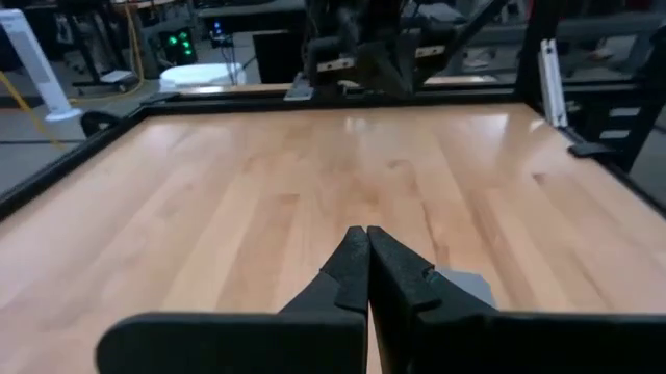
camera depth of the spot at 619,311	0.245 m
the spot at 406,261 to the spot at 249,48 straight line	1.265 m
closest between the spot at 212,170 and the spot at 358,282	the spot at 358,282
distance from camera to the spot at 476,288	0.233 m
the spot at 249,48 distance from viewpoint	1.186 m
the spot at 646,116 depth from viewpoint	0.603 m
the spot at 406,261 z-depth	0.080 m
